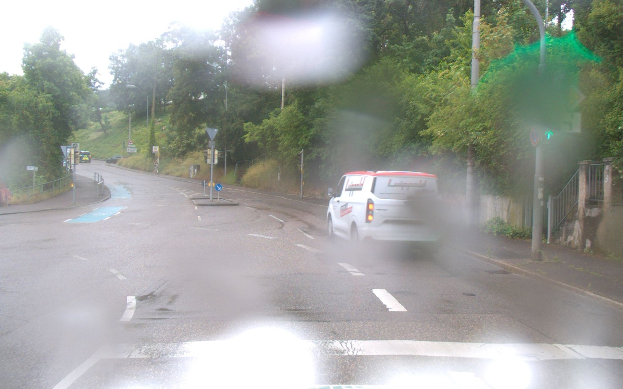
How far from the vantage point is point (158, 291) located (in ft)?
26.7

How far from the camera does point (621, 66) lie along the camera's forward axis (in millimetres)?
11485

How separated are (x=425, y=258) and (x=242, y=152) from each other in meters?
46.4

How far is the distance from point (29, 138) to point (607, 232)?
3424 centimetres

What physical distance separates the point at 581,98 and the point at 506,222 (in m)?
5.95

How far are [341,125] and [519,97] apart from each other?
49.2ft

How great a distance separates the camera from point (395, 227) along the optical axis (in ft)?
36.1

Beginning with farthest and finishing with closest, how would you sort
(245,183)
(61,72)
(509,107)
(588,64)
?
(245,183), (61,72), (509,107), (588,64)

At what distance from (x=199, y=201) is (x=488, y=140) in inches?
889

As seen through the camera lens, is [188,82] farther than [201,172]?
No

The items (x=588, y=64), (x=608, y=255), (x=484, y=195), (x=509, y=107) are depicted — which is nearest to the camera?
(x=608, y=255)

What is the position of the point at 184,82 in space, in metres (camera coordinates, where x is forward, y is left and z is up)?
(56.86, 14.34, 11.26)

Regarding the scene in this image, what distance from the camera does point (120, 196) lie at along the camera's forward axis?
37191mm

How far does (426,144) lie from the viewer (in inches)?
879

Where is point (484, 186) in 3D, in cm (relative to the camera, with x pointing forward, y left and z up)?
(1758, -563, 16)

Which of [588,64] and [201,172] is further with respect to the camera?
[201,172]

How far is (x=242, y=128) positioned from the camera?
5264cm

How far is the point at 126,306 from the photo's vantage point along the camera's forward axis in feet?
23.0

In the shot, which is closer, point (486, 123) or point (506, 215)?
point (486, 123)

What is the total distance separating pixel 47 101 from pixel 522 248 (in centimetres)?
3429

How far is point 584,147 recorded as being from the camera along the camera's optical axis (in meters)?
14.4

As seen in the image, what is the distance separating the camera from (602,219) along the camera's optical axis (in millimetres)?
11771

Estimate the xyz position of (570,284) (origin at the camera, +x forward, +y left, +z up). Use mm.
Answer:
(8641, -4186, -1458)
